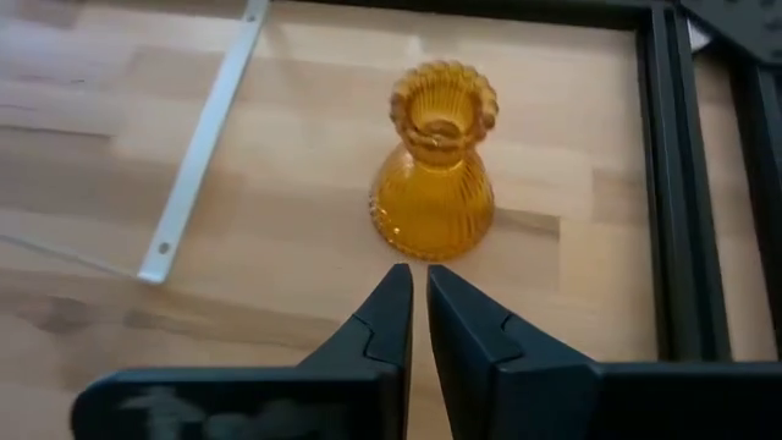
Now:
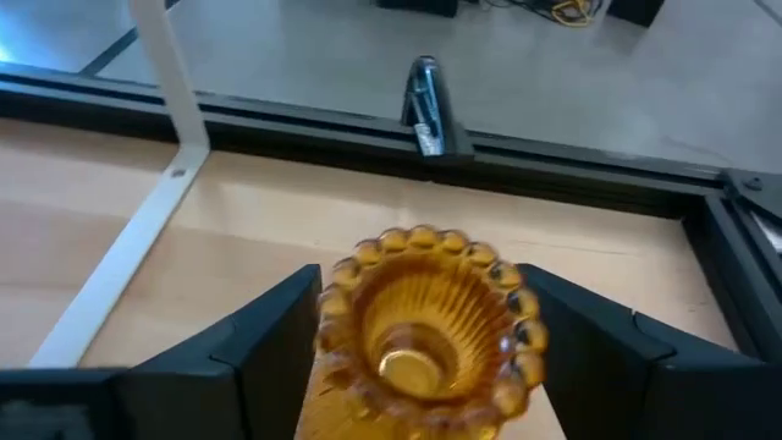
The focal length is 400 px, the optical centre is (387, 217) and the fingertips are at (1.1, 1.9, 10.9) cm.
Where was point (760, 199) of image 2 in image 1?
[695, 7]
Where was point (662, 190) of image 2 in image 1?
[620, 5]
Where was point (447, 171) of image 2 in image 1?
[447, 2]
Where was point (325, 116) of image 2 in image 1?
out of view
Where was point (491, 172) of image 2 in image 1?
[481, 0]
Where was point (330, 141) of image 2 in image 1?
out of view
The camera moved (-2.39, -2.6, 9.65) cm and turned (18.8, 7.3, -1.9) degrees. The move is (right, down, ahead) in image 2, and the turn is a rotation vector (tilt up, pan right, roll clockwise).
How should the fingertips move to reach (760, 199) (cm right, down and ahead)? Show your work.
Match in image 1: (695, 7)
Lens distortion: small
With the camera's turn undone = (695, 7) rotated by (-18.8, -7.3, 1.9) degrees = (600, 171)
Parallax in x = 600 - 760 = -160 px
Pixels from centre = 600 - 387 = 213 px
Depth = (focal length · move right - pixels from centre · move ahead) / parallax = (400 · (-2.39) - 213 · 9.65) / (-160) = (-956 - 2055.45) / (-160) = -3011.45 / (-160) = 18.8 cm
Right of the camera ≈ 17.8 cm
Down from the camera ≈ -0.8 cm
From the fingertips = (right, down, depth) - fingertips = (17.8, -0.8, 18.8) - (1.1, 1.9, 10.9) = (16.7, -2.7, 7.9) cm
Would the fingertips close on that exact spot? no
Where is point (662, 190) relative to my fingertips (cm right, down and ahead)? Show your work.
Match in image 1: (620, 5)
Lens distortion: small
With the camera's turn undone = (620, 5) rotated by (-18.8, -7.3, 1.9) degrees = (541, 166)
Parallax in x = 541 - 662 = -121 px
Pixels from centre = 541 - 387 = 154 px
Depth = (focal length · move right - pixels from centre · move ahead) / parallax = (400 · (-2.39) - 154 · 9.65) / (-121) = (-956 - 1486.1) / (-121) = -2442.1 / (-121) = 20.2 cm
Right of the camera ≈ 14.1 cm
Down from the camera ≈ -1.4 cm
From the fingertips = (right, down, depth) - fingertips = (14.1, -1.4, 20.2) - (1.1, 1.9, 10.9) = (13.0, -3.3, 9.3) cm
Would the fingertips close on that exact spot? no
